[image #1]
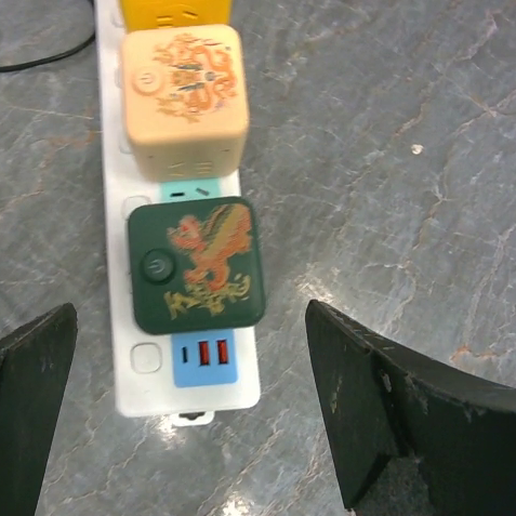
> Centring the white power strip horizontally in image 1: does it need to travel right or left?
right
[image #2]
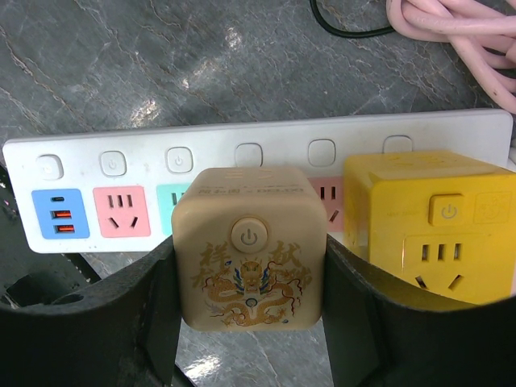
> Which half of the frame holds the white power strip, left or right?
left
